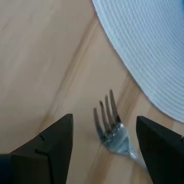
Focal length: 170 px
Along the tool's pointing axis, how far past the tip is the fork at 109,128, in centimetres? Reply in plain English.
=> Along the tool axis, the fork at 109,128 sits beyond the tool tip by 3.7cm.
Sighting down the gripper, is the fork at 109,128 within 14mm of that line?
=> No
